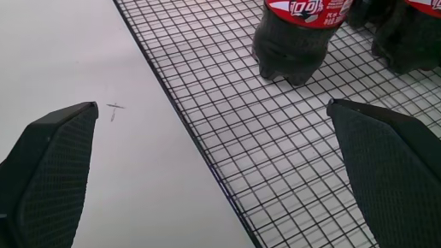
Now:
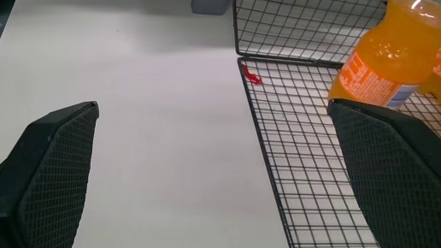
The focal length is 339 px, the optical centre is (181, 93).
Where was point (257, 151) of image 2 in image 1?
[119, 20]
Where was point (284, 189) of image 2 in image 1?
[145, 38]
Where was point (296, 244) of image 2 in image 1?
[159, 69]
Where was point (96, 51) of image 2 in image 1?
out of view
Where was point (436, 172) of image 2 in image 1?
on the gripper
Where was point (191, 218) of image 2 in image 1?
[71, 77]
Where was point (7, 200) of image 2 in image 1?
on the gripper
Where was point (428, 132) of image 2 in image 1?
on the gripper
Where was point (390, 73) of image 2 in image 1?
out of view
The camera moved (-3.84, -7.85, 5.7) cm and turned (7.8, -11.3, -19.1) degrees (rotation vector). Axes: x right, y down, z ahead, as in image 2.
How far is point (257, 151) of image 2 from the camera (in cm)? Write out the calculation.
Match in image 1: (119, 20)
Lens distortion: small
Without the rotation = (119, 20) rotated by (-7.8, 11.3, 19.1) degrees = (205, 62)
Parallax in y = 62 - 151 = -89 px
Pixels from centre = 62 - 93 = -31 px
Depth = (focal length * move down - pixels from centre * move ahead) / parallax = (339 * (-7.85) - (-31) * 5.7) / (-89) = (-2661.15 - (-176.7)) / (-89) = -2484.45 / (-89) = 27.9 cm
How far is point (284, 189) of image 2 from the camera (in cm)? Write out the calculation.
Match in image 1: (145, 38)
Lens distortion: small
Without the rotation = (145, 38) rotated by (-7.8, 11.3, 19.1) degrees = (223, 86)
Parallax in y = 86 - 189 = -103 px
Pixels from centre = 86 - 93 = -7 px
Depth = (focal length * move down - pixels from centre * move ahead) / parallax = (339 * (-7.85) - (-7) * 5.7) / (-103) = (-2661.15 - (-39.9)) / (-103) = -2621.25 / (-103) = 25.4 cm
